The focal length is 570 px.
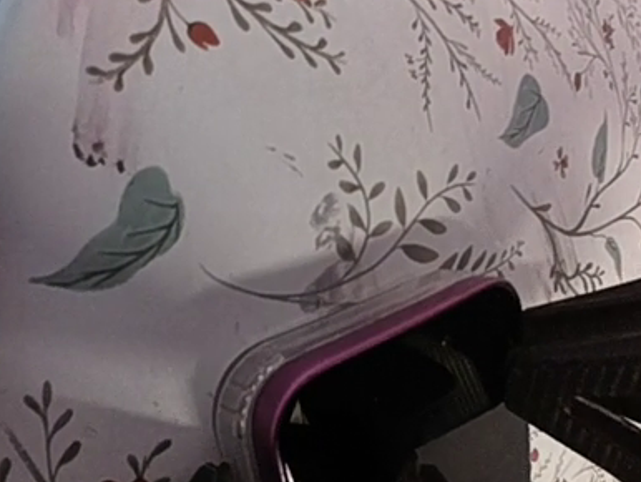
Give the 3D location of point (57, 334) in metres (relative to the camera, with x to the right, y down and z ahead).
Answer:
(-0.041, 0.015, 0.081)

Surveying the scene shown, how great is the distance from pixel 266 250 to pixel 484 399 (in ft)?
0.19

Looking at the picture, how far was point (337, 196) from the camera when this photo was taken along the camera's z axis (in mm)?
117

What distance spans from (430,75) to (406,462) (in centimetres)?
9.1

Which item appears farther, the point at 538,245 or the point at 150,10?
the point at 538,245

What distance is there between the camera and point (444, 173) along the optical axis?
0.457 ft

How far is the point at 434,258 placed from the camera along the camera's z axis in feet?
0.45

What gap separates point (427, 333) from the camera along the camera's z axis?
0.351ft

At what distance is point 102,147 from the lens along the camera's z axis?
85mm

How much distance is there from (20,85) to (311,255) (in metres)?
0.06

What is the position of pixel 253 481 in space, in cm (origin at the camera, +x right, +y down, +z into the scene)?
(-1.1, 4.1, 9.0)

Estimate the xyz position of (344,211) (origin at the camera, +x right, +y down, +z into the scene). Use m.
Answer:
(0.005, -0.006, 0.118)

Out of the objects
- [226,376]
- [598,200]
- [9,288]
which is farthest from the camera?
[598,200]

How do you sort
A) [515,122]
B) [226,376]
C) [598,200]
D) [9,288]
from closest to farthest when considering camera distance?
[9,288], [226,376], [515,122], [598,200]

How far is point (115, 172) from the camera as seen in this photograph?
8.7cm

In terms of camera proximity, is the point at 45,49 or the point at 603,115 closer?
the point at 45,49

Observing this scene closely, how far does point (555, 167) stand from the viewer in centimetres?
17.8

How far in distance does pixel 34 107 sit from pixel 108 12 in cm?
2.1

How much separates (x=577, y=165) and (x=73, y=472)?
18.3 cm

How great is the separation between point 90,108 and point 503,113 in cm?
11.8

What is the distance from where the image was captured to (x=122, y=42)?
0.283ft

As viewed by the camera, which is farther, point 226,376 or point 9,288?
point 226,376

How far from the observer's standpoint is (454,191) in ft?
0.47
